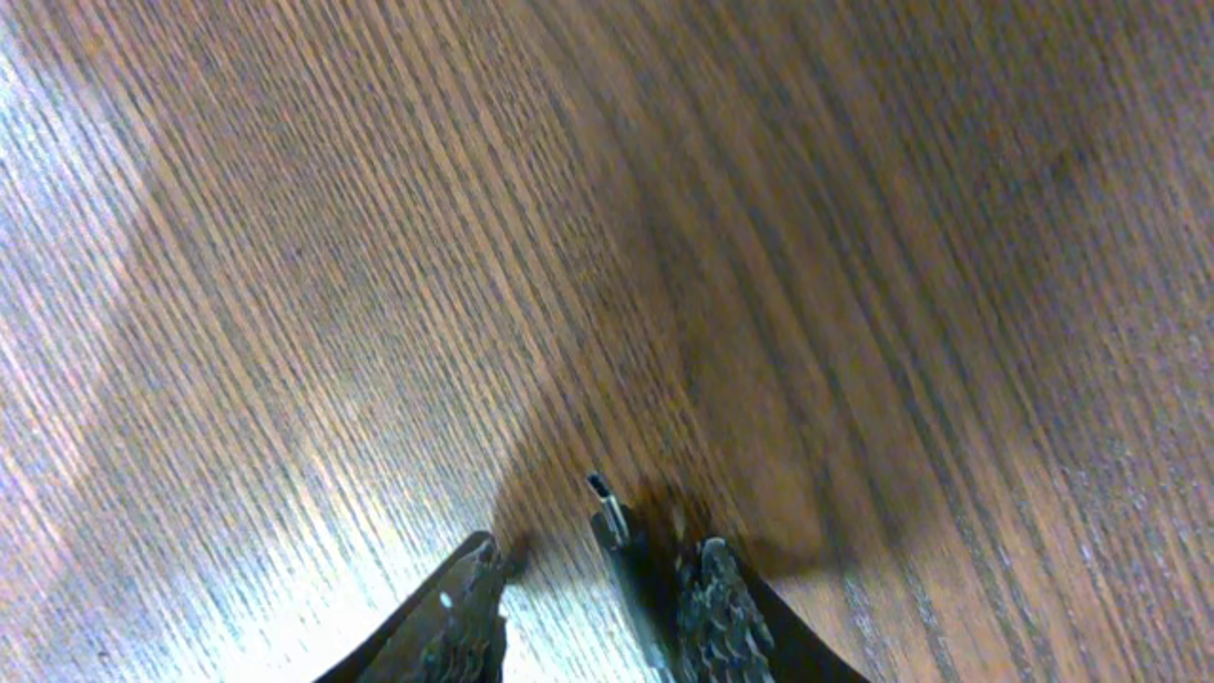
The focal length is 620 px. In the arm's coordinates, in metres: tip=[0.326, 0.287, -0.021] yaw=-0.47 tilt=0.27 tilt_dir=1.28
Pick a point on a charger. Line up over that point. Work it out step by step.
Charger: pixel (604, 503)
Spot straight below the gripper: (600, 565)
Gap right in the image ≈ 0.001 m
Gap up in the image ≈ 0.012 m
Image right, in the arm's axes = (cos(yaw), sin(yaw)) = (cos(-0.47), sin(-0.47)) = (0.892, -0.453)
Image up, in the arm's axes = (-sin(yaw), cos(yaw)) = (0.453, 0.892)
Move = gap right × image right + gap up × image up = 0.001 × (0.892, -0.453) + 0.012 × (0.453, 0.892) = (0.006, 0.010) m
Goal = tip + move = (0.326, 0.287) + (0.006, 0.010) = (0.332, 0.297) m
Length of the move = √(0.006² + 0.010²) = 0.012 m
Lined up to begin with (within 0.02 m)? 0.012 < 0.02, so yes
